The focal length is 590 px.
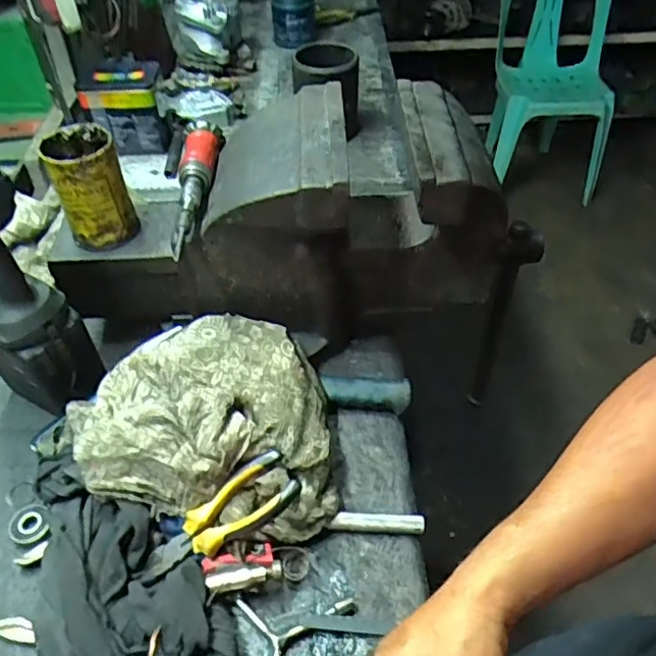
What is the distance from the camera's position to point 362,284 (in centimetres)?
70.1

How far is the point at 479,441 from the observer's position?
1624mm

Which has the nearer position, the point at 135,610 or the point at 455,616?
the point at 455,616

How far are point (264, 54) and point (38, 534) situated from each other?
102.4 centimetres

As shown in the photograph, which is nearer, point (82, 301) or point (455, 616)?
point (455, 616)

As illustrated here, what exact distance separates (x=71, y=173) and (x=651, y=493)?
22.71 inches

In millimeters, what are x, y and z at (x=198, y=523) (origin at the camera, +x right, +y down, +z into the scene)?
(-119, 178, 538)

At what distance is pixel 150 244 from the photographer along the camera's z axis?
2.242ft

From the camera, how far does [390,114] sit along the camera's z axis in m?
1.105

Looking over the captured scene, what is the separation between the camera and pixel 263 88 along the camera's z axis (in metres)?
1.176

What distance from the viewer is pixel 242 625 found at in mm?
550

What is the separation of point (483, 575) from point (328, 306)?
14.52 inches

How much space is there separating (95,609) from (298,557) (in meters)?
0.191

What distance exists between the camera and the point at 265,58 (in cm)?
122.5

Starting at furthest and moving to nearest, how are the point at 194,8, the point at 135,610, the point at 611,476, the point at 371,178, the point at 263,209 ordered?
the point at 194,8 → the point at 371,178 → the point at 263,209 → the point at 135,610 → the point at 611,476

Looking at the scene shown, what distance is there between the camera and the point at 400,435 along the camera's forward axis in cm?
68.0

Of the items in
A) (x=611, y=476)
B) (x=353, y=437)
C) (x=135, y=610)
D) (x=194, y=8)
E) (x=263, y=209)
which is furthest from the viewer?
(x=194, y=8)

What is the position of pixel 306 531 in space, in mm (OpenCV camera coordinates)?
(-21, 199, 575)

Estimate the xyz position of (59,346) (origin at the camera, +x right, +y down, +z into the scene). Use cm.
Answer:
(-28.4, 2.0, 62.2)

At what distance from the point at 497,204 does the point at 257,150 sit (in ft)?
0.837

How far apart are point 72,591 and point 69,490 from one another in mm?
108

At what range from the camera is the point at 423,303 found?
2.382ft

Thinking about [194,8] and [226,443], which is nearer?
[226,443]
